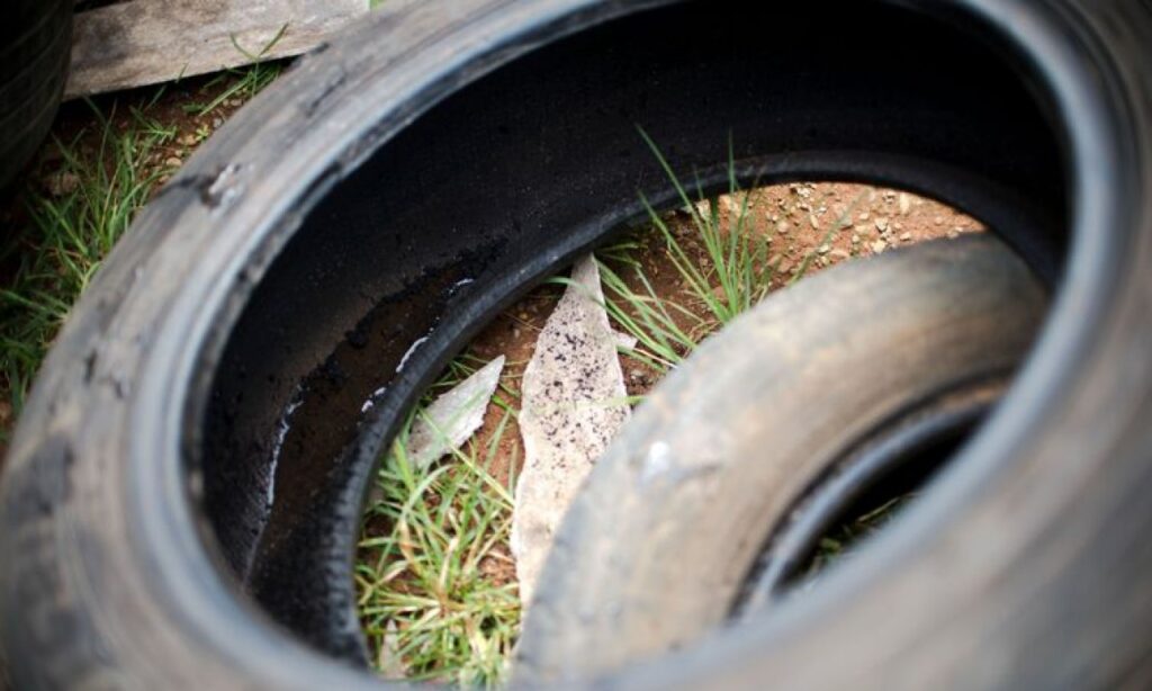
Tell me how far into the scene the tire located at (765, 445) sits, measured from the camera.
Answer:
Around 126.2 cm.
